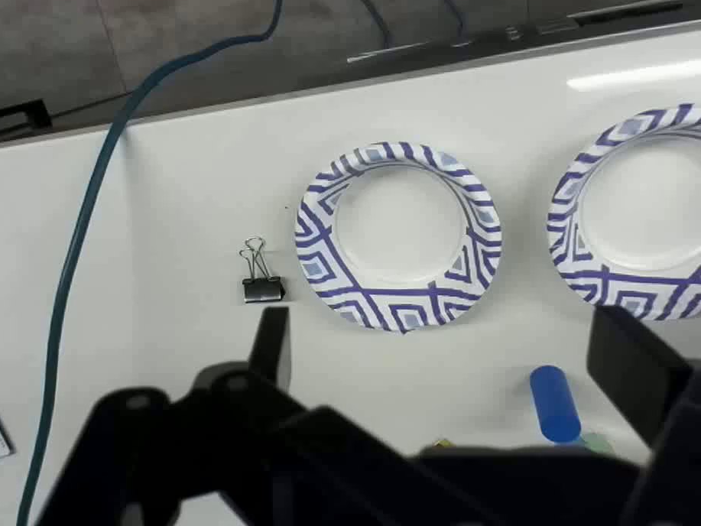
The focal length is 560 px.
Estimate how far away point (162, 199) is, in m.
0.474
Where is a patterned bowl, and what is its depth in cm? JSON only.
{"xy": [386, 303], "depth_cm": 44.3}
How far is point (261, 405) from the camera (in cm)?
10.8
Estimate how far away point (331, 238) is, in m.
0.442
